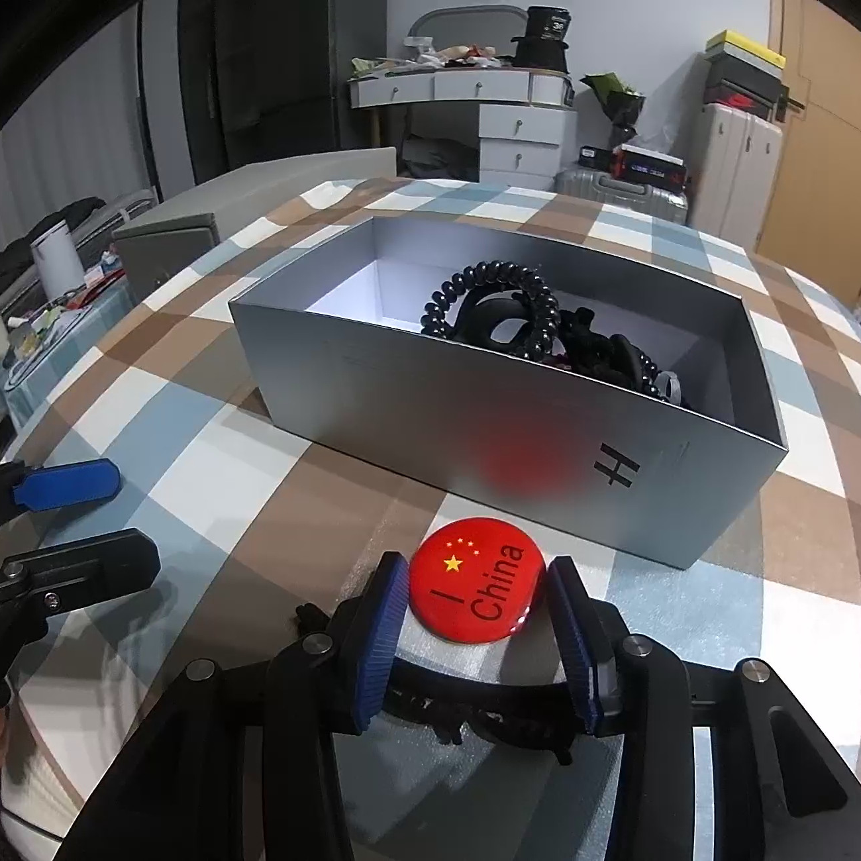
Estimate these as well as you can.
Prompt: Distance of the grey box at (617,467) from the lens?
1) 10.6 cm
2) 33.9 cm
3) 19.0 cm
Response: 1) 10.6 cm

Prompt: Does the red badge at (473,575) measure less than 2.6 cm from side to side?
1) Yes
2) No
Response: 2) No

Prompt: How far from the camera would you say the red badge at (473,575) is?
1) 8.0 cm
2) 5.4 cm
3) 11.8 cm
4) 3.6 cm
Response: 3) 11.8 cm

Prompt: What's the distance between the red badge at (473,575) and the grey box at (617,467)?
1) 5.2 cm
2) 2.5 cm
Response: 1) 5.2 cm

